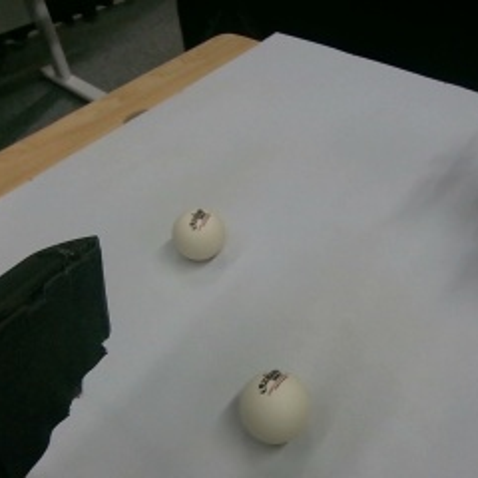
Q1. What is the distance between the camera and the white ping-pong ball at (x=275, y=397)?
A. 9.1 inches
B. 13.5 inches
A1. A.

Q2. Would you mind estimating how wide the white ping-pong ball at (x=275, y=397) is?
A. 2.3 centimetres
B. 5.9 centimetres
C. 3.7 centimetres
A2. C.

